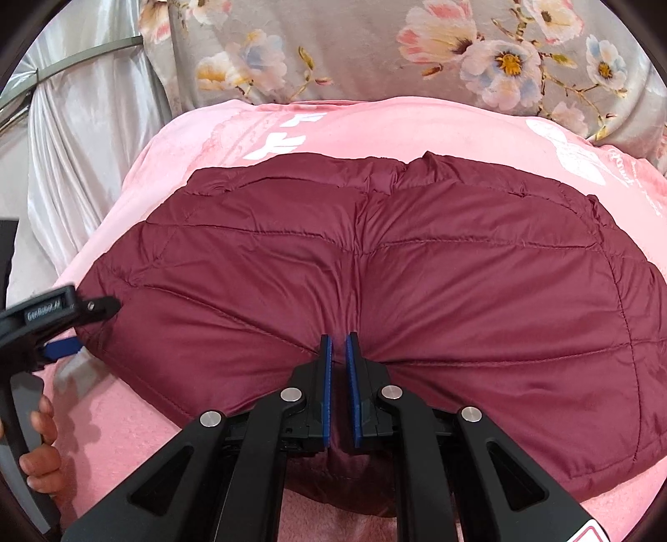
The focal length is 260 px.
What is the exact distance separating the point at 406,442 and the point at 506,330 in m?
0.075

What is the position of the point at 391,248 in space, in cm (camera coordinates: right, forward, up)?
(3.2, 14.3, 1.8)

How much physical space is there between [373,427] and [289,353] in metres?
0.065

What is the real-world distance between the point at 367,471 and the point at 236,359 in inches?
3.17

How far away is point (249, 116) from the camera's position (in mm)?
499

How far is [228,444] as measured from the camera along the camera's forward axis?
0.060 meters

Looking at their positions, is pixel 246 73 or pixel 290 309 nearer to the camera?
pixel 290 309

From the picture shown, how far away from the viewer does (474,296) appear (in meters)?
0.111

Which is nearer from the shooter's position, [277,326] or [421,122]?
[277,326]

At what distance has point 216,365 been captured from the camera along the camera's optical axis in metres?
0.115

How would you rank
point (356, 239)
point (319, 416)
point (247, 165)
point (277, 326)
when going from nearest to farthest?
1. point (319, 416)
2. point (277, 326)
3. point (356, 239)
4. point (247, 165)

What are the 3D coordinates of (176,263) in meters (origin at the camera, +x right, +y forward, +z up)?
(-0.116, 0.164, 0.012)

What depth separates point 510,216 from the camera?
135 millimetres

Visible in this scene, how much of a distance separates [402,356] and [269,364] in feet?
0.205

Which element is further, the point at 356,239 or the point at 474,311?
the point at 356,239

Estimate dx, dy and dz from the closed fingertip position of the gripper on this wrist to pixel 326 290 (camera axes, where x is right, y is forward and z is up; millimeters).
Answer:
(-6, 9, 31)

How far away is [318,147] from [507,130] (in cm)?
36.6

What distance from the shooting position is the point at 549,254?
114 mm

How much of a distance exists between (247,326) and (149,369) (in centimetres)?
7.0

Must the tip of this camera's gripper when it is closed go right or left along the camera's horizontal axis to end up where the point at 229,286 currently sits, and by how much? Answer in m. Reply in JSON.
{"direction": "left", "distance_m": 0.065}

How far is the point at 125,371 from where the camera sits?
4.83 inches

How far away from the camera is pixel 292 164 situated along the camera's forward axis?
220 mm

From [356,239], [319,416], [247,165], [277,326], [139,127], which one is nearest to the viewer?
[319,416]

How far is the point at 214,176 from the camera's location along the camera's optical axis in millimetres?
252

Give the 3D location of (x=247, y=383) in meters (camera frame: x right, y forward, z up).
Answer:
(-0.041, 0.109, -0.049)

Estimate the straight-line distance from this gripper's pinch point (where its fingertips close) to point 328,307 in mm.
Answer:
23

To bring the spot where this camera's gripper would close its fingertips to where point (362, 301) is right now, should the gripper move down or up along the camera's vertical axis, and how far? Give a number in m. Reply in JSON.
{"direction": "up", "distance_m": 0.026}
